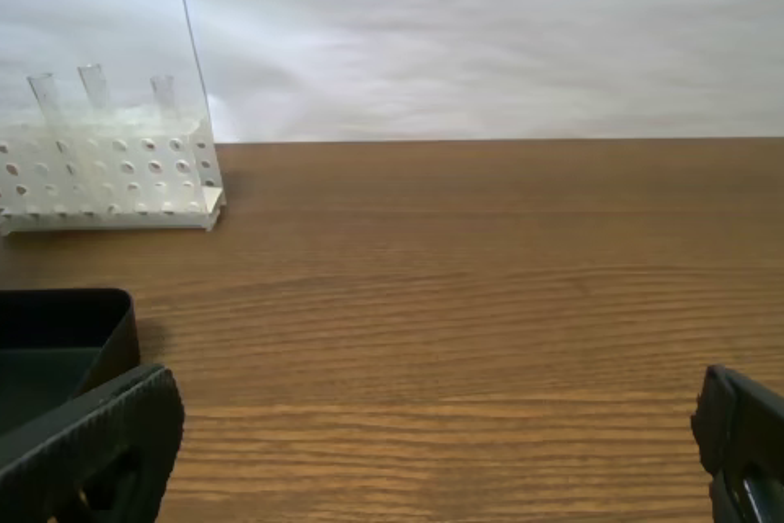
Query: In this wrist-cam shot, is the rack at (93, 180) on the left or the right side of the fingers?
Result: Left
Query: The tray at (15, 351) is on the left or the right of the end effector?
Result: Left
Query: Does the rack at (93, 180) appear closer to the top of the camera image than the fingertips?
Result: Yes
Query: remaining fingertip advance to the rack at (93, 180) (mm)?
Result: 295 mm
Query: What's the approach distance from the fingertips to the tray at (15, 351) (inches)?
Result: 5.8 in
